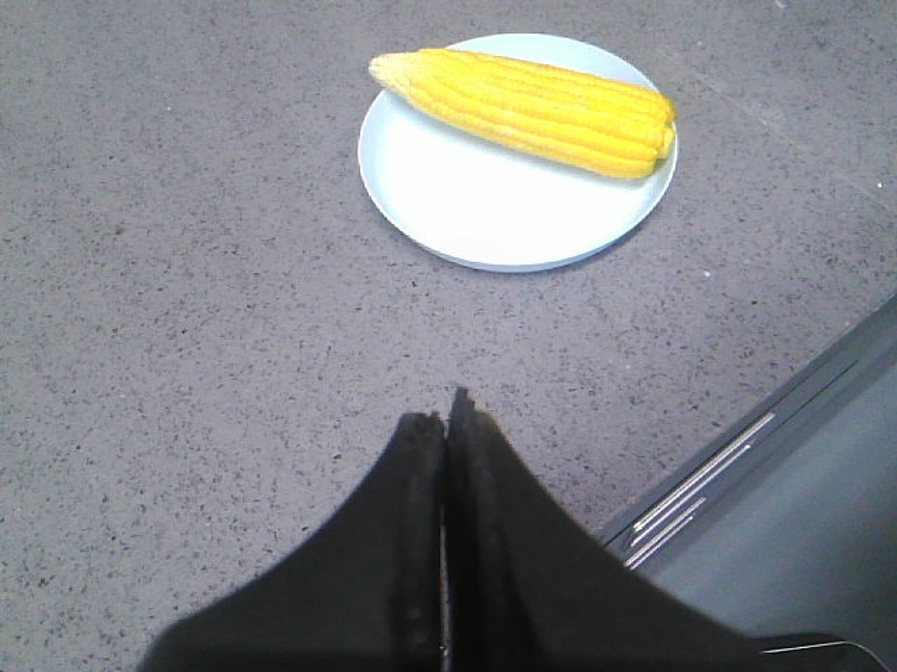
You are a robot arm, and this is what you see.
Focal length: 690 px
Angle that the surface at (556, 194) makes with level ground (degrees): 1
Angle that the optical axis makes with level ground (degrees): 60
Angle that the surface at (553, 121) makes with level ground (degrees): 53
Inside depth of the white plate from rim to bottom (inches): 0.6
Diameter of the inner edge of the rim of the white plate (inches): 6.9
